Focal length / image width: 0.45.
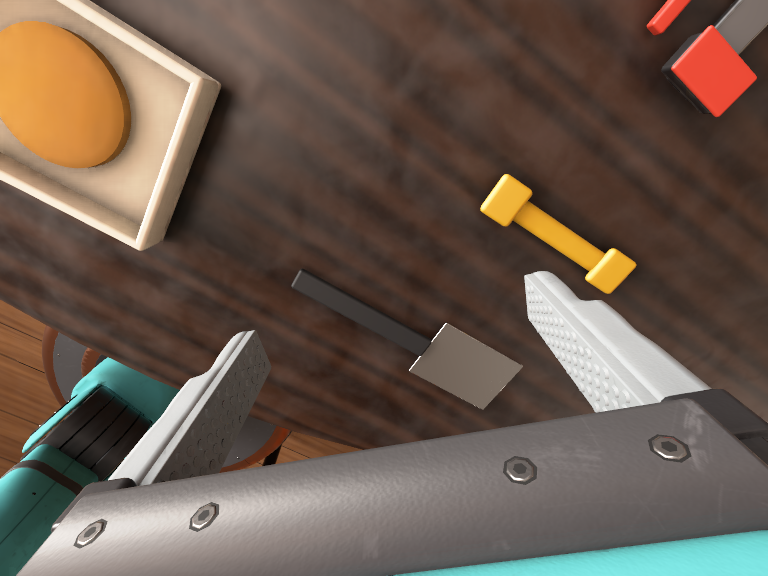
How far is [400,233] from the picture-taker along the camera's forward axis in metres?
0.332

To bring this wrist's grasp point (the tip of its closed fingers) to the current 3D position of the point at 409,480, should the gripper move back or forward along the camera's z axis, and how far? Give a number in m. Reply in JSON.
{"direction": "back", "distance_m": 0.096}

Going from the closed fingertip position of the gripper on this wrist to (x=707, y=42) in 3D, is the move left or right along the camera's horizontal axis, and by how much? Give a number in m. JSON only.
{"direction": "right", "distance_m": 0.218}

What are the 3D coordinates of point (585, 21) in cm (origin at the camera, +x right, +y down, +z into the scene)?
(14.7, -19.5, 26.7)

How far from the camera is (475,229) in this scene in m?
0.330

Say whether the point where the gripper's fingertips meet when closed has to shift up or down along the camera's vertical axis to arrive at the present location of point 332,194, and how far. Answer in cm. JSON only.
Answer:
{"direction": "up", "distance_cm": 9.7}

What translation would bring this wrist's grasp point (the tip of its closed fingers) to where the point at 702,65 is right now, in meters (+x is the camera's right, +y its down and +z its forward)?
(0.219, -0.170, 0.102)

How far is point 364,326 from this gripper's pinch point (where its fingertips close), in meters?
0.214

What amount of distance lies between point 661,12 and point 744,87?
80mm

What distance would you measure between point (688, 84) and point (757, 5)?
0.070 meters

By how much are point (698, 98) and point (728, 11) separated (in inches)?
2.42

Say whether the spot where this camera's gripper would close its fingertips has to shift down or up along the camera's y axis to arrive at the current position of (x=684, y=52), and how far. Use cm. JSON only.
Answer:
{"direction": "up", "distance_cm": 18.0}

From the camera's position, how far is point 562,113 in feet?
0.955

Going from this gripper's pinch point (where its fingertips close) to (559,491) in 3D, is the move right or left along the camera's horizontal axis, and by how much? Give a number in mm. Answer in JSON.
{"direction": "right", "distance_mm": 21}

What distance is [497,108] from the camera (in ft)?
0.953

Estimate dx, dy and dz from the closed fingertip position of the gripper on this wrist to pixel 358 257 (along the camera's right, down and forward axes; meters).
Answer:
(-0.026, -0.043, 0.190)

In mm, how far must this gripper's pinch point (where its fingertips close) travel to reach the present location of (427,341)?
224

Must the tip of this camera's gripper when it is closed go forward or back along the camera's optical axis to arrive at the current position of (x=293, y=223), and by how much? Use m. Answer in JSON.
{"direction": "forward", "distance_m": 0.178}

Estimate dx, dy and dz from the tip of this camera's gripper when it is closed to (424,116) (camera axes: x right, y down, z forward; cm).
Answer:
(3.0, -15.3, 14.1)

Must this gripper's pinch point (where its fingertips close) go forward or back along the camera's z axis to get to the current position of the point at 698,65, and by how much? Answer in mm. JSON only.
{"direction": "forward", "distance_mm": 102}
